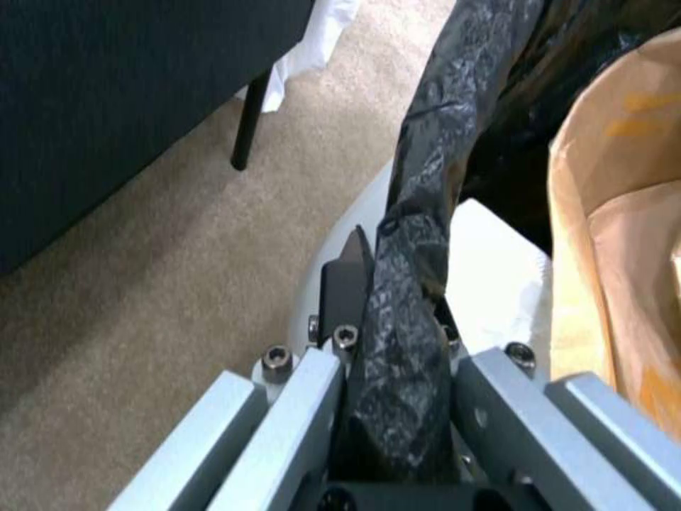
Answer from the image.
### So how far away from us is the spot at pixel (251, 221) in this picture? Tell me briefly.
Maybe 0.522 meters.

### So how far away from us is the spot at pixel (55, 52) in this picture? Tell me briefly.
Maybe 0.165 meters.

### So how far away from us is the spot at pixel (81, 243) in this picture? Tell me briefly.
Maybe 0.409 meters.

